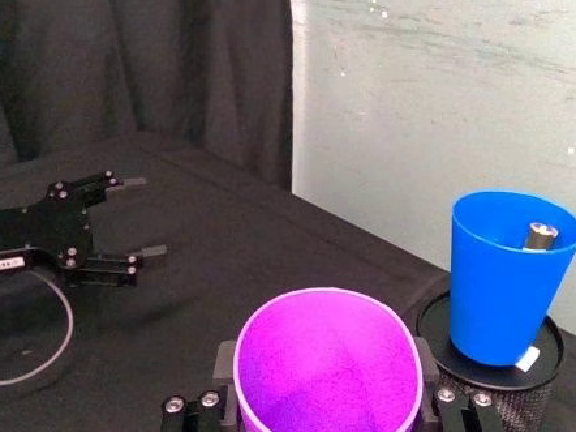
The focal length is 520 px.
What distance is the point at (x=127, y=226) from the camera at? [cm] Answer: Roughly 61.6 cm.
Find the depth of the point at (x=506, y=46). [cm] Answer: I'd say 69.3 cm.
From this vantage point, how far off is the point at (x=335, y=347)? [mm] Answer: 172 mm or so.
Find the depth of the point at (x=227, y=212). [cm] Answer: Looks like 64.5 cm.
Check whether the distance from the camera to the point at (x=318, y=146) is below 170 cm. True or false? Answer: true
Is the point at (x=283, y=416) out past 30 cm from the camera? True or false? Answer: false
